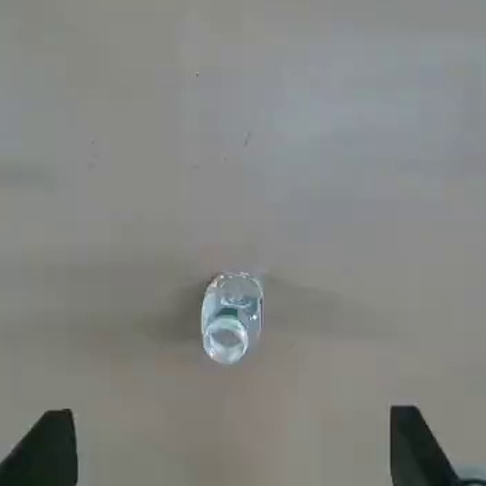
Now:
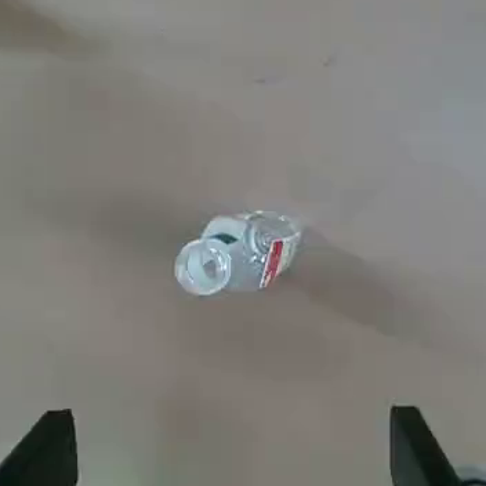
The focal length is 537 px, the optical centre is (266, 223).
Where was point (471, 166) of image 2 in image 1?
[375, 195]
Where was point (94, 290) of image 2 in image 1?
[86, 384]
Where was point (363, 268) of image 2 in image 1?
[316, 294]
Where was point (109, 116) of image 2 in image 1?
[60, 228]
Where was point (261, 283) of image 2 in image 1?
[257, 335]
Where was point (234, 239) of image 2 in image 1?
[236, 310]
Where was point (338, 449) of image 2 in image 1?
[336, 440]
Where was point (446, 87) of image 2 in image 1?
[341, 141]
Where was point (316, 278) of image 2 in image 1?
[282, 313]
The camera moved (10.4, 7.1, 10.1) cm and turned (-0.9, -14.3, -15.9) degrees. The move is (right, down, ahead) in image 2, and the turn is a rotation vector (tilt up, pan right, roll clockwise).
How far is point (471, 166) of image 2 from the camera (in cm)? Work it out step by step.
Match in image 1: (375, 195)
Lens distortion: small
Corrected for the turn = (375, 195) rotated by (0.9, 14.3, 15.9) degrees = (529, 237)
Parallax in y = 237 - 166 = 71 px
Pixels from centre = 237 - 223 = 14 px
Depth = (focal length * move down - pixels from centre * move ahead) / parallax = (537 * 7.1 - 14 * 10.1) / 71 = (3812.7 - 141.4) / 71 = 3671.3 / 71 = 51.7 cm
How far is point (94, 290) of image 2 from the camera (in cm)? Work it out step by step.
Match in image 1: (86, 384)
Lens distortion: small
Corrected for the turn = (86, 384) rotated by (0.9, 14.3, 15.9) degrees = (192, 332)
Parallax in x = 192 - 94 = 98 px
Pixels from centre = 192 - 266 = -74 px
Depth = (focal length * move right - pixels from centre * move ahead) / parallax = (537 * 10.4 - (-74) * 10.1) / 98 = (5584.8 - (-747.4)) / 98 = 6332.2 / 98 = 64.6 cm
